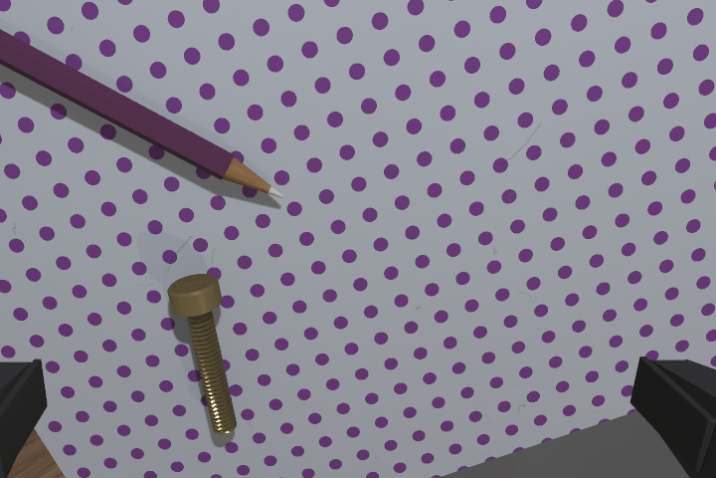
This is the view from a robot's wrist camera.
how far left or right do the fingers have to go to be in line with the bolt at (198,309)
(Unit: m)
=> 0.033 meters to the left, approximately.
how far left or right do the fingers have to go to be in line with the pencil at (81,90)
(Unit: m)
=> 0.061 meters to the left, approximately.
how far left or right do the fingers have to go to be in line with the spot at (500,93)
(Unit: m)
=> 0.054 meters to the right, approximately.
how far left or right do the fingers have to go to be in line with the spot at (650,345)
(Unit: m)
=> 0.113 meters to the right, approximately.
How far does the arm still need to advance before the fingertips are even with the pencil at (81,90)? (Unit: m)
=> Something like 0.089 meters.
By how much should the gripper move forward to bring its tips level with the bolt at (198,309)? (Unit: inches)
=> 3.2 inches along the approach axis.
